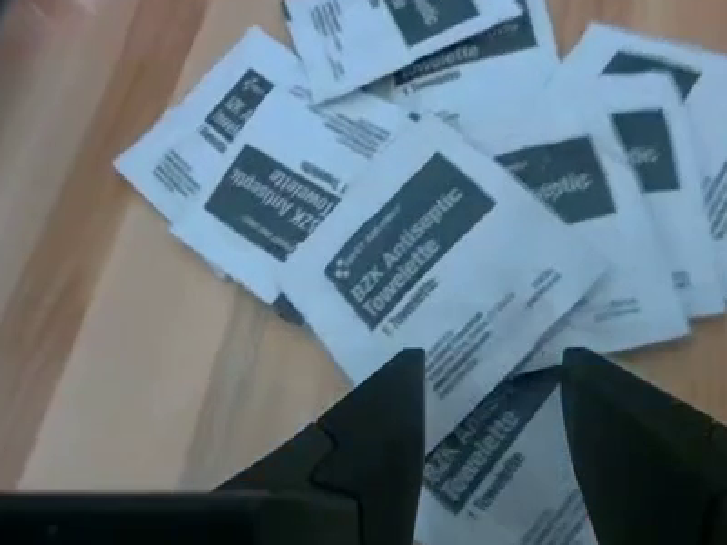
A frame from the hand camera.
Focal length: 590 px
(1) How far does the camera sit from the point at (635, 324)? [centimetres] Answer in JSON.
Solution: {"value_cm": 10.9}
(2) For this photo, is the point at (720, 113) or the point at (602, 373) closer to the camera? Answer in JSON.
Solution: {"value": "point at (602, 373)"}
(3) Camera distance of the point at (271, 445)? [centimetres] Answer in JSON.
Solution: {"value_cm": 13.1}
